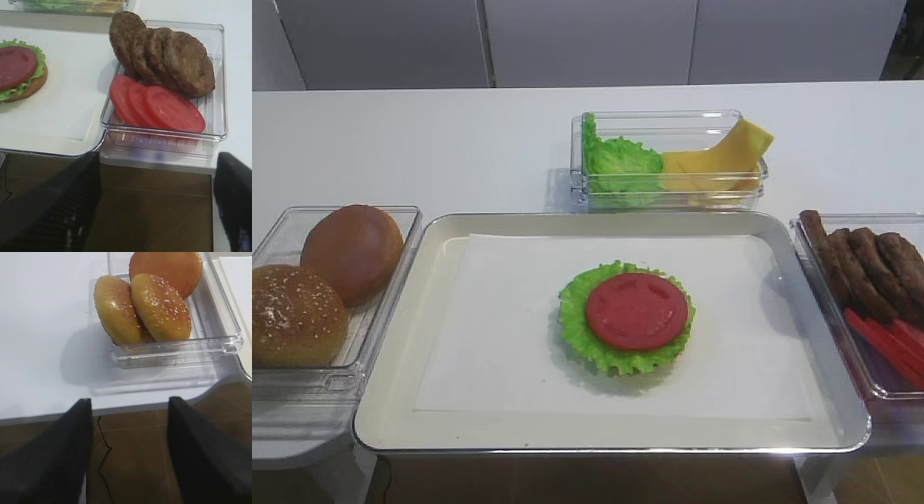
Need the left-right offset of the tomato slice at (10,67) wrt the fingertips.
A. 0.191 metres to the right
B. 0.191 metres to the left
B
Please tell me the depth of the tomato slice at (10,67) as seen from the camera.
A. 0.630 metres
B. 0.336 metres
B
